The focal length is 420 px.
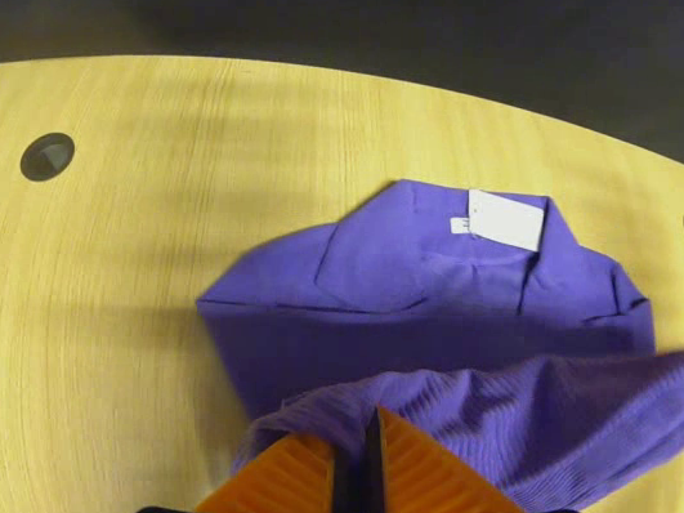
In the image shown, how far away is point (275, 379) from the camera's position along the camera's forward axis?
0.971ft

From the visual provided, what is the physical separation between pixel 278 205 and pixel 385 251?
0.343 ft

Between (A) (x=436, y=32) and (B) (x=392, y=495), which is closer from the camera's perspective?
(B) (x=392, y=495)

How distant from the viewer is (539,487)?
172 millimetres

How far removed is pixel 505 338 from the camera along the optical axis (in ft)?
1.14

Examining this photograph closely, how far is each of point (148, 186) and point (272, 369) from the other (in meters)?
0.21

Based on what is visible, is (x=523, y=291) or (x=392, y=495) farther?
(x=523, y=291)

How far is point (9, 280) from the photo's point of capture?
28.3 centimetres

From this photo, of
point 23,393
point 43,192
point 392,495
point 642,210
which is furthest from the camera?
point 642,210

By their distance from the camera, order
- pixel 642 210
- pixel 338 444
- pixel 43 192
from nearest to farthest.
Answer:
pixel 338 444 → pixel 43 192 → pixel 642 210

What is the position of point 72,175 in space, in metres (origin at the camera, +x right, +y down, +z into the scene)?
(-0.258, -0.086, 0.327)

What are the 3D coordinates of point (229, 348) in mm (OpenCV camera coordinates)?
(-86, 80, 301)

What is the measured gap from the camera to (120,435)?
0.27 metres

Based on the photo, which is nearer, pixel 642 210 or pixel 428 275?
pixel 428 275

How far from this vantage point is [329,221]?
0.36 m

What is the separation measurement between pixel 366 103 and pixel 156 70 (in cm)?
23.3

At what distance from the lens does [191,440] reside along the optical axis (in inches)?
10.92

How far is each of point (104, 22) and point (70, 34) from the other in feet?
0.16

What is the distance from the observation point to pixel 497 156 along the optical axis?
0.43 metres

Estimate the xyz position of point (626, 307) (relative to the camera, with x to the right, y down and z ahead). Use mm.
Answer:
(322, 67, 385)

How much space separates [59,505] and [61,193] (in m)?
0.32

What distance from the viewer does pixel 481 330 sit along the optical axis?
34.5 cm

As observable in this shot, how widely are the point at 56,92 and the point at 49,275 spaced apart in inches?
9.25
